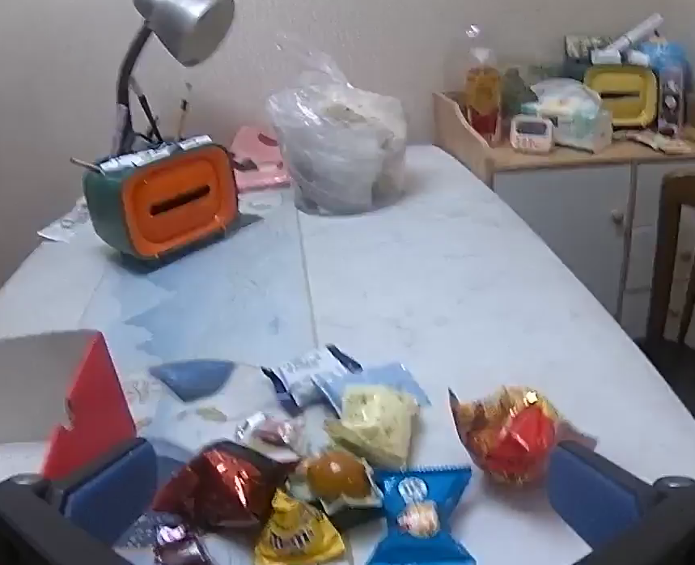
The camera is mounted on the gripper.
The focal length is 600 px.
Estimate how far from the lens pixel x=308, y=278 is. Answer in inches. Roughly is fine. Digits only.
29
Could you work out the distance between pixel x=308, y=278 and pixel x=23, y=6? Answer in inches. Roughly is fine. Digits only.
37
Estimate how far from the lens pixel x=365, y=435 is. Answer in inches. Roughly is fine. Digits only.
17
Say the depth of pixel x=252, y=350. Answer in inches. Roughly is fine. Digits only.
24
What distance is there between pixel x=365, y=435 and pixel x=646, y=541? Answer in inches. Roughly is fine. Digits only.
15
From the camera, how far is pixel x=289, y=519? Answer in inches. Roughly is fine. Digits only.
14
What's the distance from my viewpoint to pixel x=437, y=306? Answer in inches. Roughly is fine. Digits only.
26
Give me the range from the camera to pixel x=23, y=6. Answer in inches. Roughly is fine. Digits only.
42
